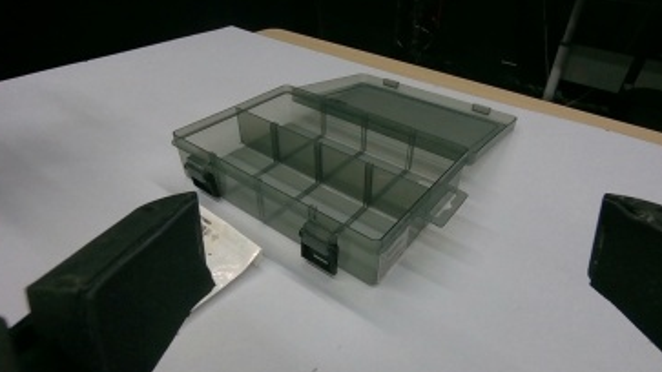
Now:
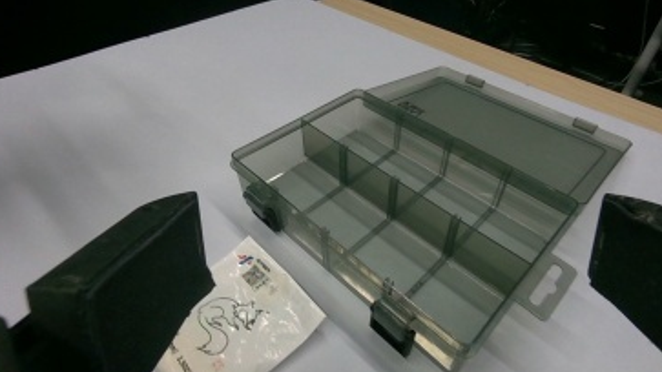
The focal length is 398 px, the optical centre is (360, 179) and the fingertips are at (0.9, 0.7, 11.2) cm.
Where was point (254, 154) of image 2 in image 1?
[195, 134]
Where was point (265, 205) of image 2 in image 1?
[204, 169]
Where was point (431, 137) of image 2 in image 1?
[350, 117]
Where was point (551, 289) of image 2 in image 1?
[446, 206]
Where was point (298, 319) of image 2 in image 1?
[237, 255]
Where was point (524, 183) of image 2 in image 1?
[426, 141]
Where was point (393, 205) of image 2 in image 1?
[319, 170]
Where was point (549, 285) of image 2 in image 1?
[445, 204]
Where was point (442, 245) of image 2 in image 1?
[362, 196]
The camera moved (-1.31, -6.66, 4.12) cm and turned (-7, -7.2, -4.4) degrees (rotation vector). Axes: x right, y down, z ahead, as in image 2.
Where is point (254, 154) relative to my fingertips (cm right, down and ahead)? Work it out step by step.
Same point in image 1: (195, 134)
Lens distortion: small
Corrected for the turn = (195, 134) rotated by (7, 7.2, 4.4) degrees = (254, 76)
Shift in y = 76 - 154 = -78 px
Pixels from centre = 76 - 179 = -103 px
Depth = (focal length · move down - pixels from centre · move ahead) / shift = (398 · (-6.66) - (-103) · 4.12) / (-78) = (-2650.68 - (-424.36)) / (-78) = -2226.32 / (-78) = 28.5 cm
Right of the camera = (x - centre x) · depth / focal length = (254 - 360) · 28.5 / 398 = -7.6 cm
Down from the camera = (y - centre y) · depth / focal length = (154 - 179) · 28.5 / 398 = -1.8 cm
From the fingertips = (right, down, depth) - fingertips = (-7.6, -1.8, 28.5) - (0.9, 0.7, 11.2) = (-8.5, -2.5, 17.3) cm
Between the fingers? no
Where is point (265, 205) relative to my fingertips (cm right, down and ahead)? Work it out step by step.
Same point in image 1: (204, 169)
Lens distortion: small
Corrected for the turn = (204, 169) rotated by (7, 7.2, 4.4) degrees = (261, 112)
Shift in y = 112 - 205 = -93 px
Pixels from centre = 112 - 179 = -67 px
Depth = (focal length · move down - pixels from centre · move ahead) / shift = (398 · (-6.66) - (-67) · 4.12) / (-93) = (-2650.68 - (-276.04)) / (-93) = -2374.64 / (-93) = 25.5 cm
Right of the camera = (x - centre x) · depth / focal length = (265 - 360) · 25.5 / 398 = -6.1 cm
Down from the camera = (y - centre y) · depth / focal length = (205 - 179) · 25.5 / 398 = 1.7 cm
From the fingertips = (right, down, depth) - fingertips = (-6.1, 1.7, 25.5) - (0.9, 0.7, 11.2) = (-7.0, 1.0, 14.3) cm
Between the fingers? no
